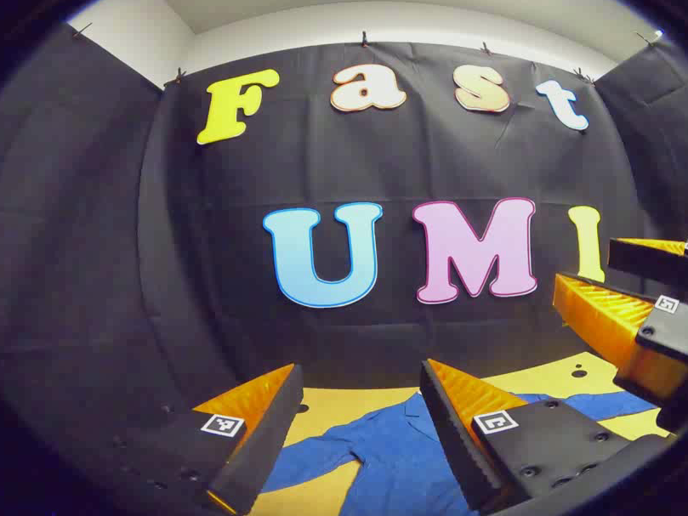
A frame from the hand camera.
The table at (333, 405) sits 24.7 in from the camera.
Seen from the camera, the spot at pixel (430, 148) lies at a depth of 27.2 in.
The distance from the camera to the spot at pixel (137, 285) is 26.3 in.
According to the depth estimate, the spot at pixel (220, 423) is 2.7 in from the camera.
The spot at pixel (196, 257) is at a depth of 29.0 in.
